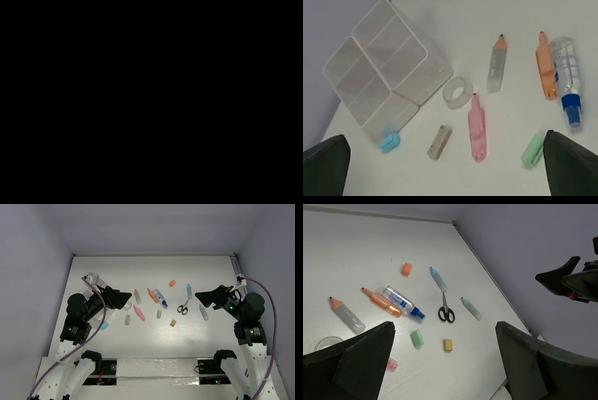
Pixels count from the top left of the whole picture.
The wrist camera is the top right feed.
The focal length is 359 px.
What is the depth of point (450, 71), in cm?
64.3
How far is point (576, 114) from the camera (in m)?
0.432
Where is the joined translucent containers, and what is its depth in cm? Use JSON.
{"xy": [384, 59], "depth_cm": 67.9}
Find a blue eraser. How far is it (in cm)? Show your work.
Position in the image: (389, 141)
Endpoints: (379, 149), (400, 135)
Size in the image = √((400 − 379)² + (149 − 135)²) = 25 px
Actual size ≈ 4.8 cm
Depth = focal length × actual size ÷ size in the image = 359 × 4.8 ÷ 25 = 68.9 cm
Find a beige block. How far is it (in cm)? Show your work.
Position in the image: (439, 142)
Endpoints: (431, 158), (448, 125)
Size in the image = √((448 − 431)² + (158 − 125)²) = 37 px
Actual size ≈ 6.1 cm
Depth = focal length × actual size ÷ size in the image = 359 × 6.1 ÷ 37 = 59.2 cm
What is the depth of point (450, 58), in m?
0.674
